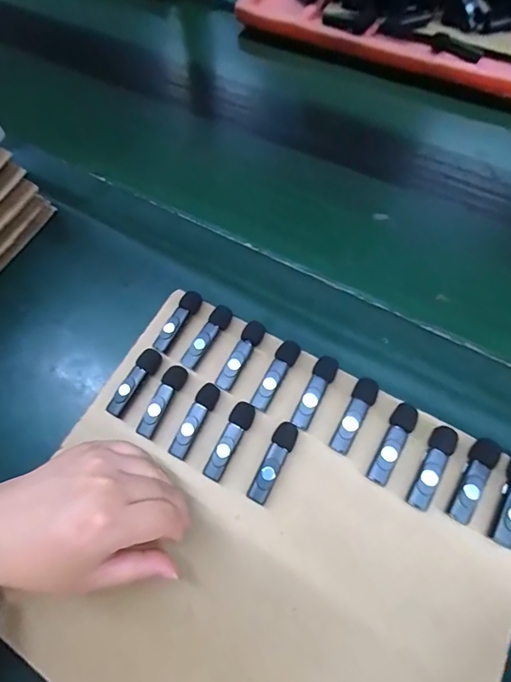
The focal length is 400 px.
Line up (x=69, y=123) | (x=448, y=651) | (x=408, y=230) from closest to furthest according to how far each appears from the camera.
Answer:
(x=448, y=651) → (x=408, y=230) → (x=69, y=123)

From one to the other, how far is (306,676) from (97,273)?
39.0 cm

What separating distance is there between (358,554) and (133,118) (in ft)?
2.97

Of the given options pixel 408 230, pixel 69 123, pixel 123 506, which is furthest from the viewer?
pixel 69 123

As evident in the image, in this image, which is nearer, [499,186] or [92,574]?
[92,574]

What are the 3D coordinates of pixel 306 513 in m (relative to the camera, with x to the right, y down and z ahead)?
(0.038, 0.131, 0.308)

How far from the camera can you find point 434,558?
290 millimetres

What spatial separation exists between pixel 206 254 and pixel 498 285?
29.5 centimetres

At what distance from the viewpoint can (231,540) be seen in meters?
0.30

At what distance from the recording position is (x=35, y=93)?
30.68 inches

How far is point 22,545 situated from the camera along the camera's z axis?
0.22 meters

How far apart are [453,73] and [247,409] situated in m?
0.48

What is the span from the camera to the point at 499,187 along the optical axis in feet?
1.48

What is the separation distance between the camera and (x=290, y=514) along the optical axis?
1.015 ft

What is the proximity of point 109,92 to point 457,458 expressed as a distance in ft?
2.70

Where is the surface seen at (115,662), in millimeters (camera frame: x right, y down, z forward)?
(-97, 223, 282)

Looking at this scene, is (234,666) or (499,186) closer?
(234,666)

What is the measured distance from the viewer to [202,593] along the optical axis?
29.1cm

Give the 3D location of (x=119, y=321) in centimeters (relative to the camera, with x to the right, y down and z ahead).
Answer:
(-14.0, -2.0, 40.2)

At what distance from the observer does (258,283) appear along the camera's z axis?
39.6cm

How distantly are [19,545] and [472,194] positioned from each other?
1.711 ft

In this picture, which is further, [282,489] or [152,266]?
[152,266]

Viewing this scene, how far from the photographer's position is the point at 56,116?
855 millimetres
